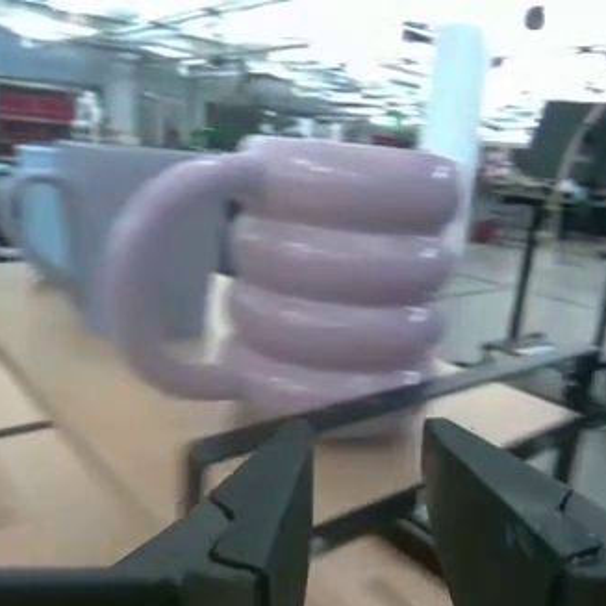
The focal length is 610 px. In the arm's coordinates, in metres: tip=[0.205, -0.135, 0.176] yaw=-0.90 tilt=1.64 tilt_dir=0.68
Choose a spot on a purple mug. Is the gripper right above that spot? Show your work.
Purple mug: at (336, 278)
Spot straight below the gripper: below the picture
Offset right in the picture: about -0.003 m
Offset up in the picture: about 0.104 m
Picture right, in the arm's axes = (cos(yaw), sin(yaw)) = (cos(-0.90), sin(-0.90)) = (0.622, -0.783)
Picture up, in the arm's axes = (-sin(yaw), cos(yaw)) = (0.783, 0.622)
Move = offset right * picture right + offset up * picture up = -0.003 * (0.622, -0.783) + 0.104 * (0.783, 0.622) = (0.080, 0.067) m
New position = tip + move = (0.205, -0.135) + (0.080, 0.067) = (0.285, -0.068) m
Length of the move = sqrt(0.080^2 + 0.067^2) = 0.104 m
Lined up (within 0.02 m)? 0.104 >= 0.02, so no
